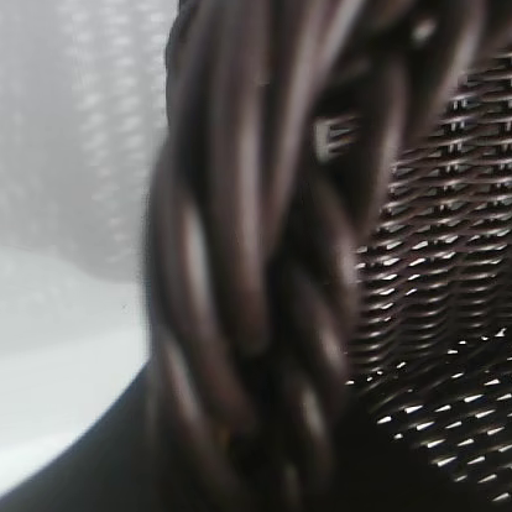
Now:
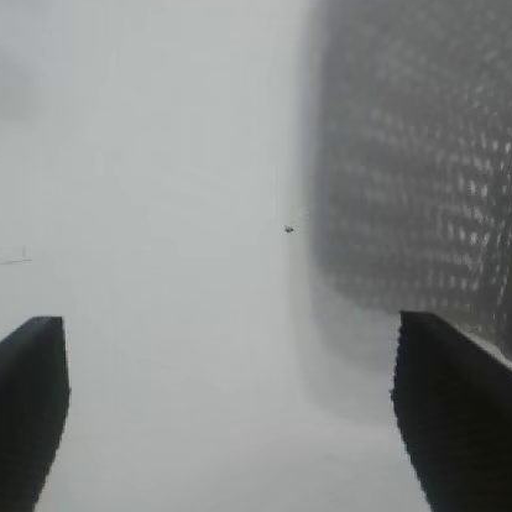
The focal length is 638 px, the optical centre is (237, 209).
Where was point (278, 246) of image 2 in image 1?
out of view
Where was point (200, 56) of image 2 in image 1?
out of view
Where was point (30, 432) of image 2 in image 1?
on the gripper
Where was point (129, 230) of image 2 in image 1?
out of view
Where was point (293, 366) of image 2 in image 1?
out of view
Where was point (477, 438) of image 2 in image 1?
on the gripper
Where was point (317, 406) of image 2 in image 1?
out of view
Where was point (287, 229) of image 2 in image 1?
out of view
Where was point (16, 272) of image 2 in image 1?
out of view
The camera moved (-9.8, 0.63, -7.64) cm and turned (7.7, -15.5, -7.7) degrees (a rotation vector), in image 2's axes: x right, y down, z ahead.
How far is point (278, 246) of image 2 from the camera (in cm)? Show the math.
Same point in image 1: out of view, so can't triangulate
Estimated depth ≈ 28.1 cm
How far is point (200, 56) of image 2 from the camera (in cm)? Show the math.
Same point in image 1: out of view, so can't triangulate
Estimated depth ≈ 25.6 cm
